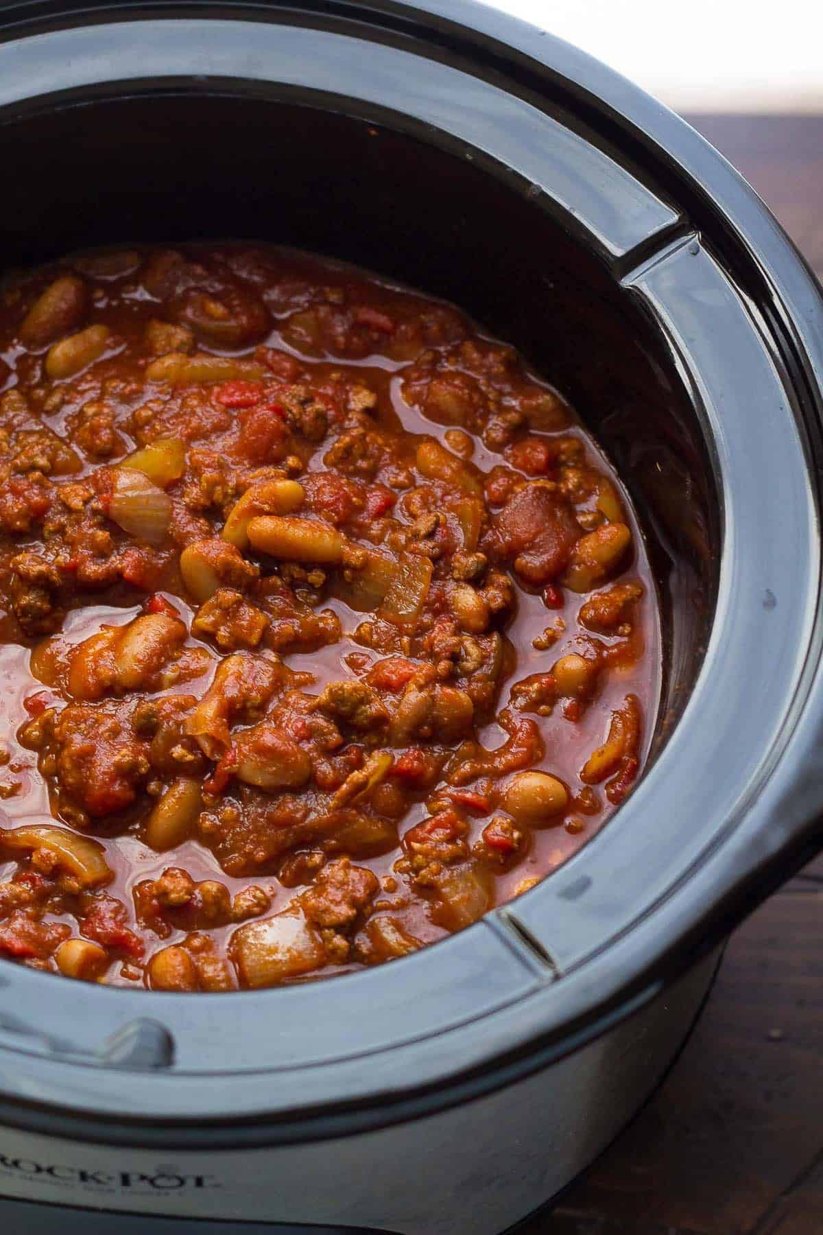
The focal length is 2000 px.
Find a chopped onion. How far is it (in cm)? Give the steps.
Pixel: (276, 949)
Endpoints: (233, 960), (319, 938)
Size in pixels = √((319 − 233)² + (960 − 938)²) = 89 px
Physical size ≈ 2.2 cm
Depth = focal length × physical size / size in pixels = 2000 × 2.2 / 89 = 49.4 cm
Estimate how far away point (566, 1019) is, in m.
0.41
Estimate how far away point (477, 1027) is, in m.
0.41
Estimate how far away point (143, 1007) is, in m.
0.41
